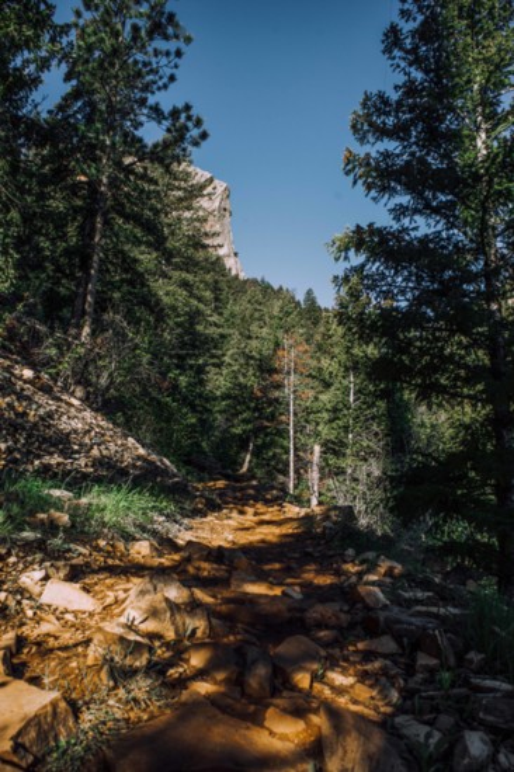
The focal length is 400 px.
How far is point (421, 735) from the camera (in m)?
1.779
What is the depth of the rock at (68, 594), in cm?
262.3
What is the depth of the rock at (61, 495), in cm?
466.8
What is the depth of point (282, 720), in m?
1.780
